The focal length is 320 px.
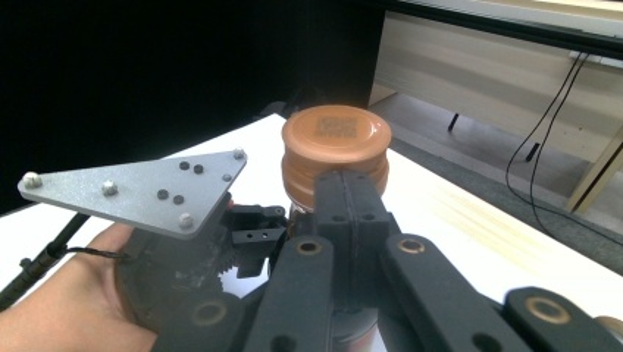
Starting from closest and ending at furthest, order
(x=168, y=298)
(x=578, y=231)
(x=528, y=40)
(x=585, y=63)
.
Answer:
(x=168, y=298) < (x=528, y=40) < (x=585, y=63) < (x=578, y=231)

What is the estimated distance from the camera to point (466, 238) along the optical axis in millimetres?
385

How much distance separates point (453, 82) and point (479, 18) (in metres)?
0.54

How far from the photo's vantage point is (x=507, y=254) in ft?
1.24

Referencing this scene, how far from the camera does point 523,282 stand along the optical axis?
336 millimetres

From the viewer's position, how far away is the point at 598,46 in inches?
28.87

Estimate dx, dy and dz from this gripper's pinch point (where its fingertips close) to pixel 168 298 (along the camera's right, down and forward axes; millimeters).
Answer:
(-80, 53, 47)

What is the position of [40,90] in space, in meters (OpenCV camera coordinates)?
(-0.667, -0.215, 0.782)

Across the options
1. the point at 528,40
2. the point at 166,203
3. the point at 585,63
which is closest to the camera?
the point at 166,203

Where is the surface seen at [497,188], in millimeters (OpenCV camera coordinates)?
(852, 53, 1443)

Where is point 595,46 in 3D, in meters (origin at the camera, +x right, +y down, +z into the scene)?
(0.663, -0.304, 0.736)

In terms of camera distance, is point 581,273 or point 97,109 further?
point 97,109

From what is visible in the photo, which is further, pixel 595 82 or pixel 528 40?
pixel 595 82

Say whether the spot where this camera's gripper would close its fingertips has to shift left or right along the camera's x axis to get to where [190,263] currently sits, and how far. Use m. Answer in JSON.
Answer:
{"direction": "left", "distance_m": 0.071}

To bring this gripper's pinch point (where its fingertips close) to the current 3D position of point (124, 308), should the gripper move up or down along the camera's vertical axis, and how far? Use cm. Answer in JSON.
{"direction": "down", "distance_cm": 5.9}

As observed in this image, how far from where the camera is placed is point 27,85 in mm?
763

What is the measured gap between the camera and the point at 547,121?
122.1cm

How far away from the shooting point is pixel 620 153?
112.0 cm

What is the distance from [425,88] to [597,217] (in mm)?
891

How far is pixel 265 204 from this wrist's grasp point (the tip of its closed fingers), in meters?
0.32

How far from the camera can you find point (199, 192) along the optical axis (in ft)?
0.47

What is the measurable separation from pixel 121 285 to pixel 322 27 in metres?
1.20

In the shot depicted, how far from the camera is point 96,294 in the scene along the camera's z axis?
161 mm

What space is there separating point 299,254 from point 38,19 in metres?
0.95

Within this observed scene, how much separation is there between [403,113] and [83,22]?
5.439ft

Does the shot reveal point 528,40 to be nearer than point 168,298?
No

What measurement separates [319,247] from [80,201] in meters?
0.11
